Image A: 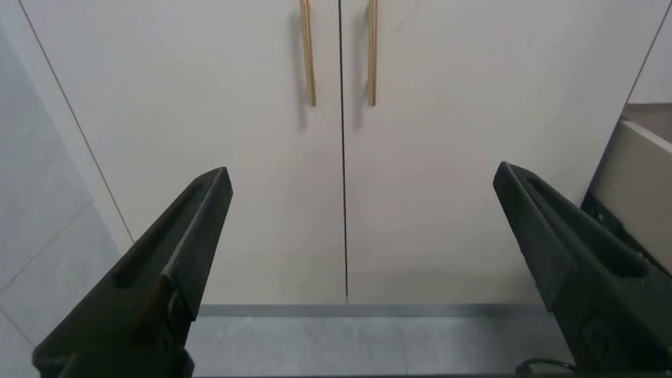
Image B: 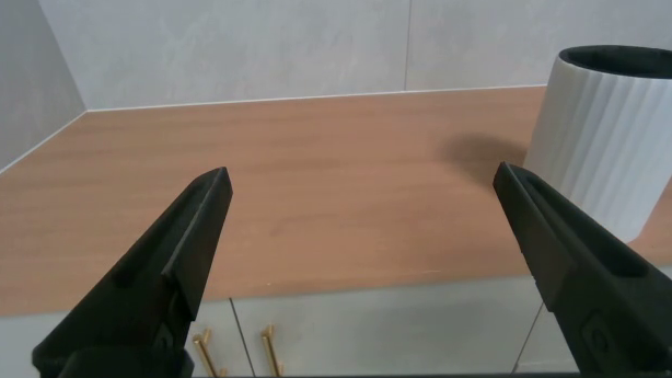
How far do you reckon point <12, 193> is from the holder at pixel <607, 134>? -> 81.5 cm
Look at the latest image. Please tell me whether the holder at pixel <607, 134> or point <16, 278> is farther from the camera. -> Point <16, 278>
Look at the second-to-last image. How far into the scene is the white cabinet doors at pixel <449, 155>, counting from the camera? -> 55.1 cm
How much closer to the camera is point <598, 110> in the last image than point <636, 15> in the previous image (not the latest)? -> 9.2 cm
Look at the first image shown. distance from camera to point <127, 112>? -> 50.9 cm
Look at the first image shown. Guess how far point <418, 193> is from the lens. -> 59.5 cm
